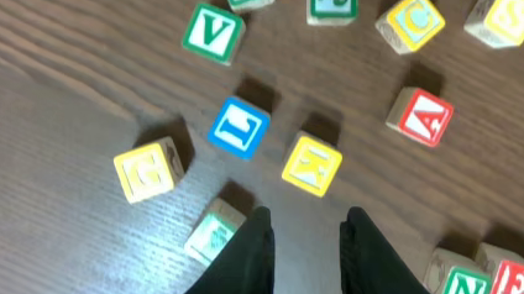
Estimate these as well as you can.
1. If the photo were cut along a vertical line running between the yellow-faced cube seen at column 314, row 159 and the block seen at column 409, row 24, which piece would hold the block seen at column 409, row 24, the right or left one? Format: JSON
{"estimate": "right"}
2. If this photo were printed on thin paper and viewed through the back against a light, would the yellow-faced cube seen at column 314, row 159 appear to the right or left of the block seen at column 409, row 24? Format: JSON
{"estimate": "right"}
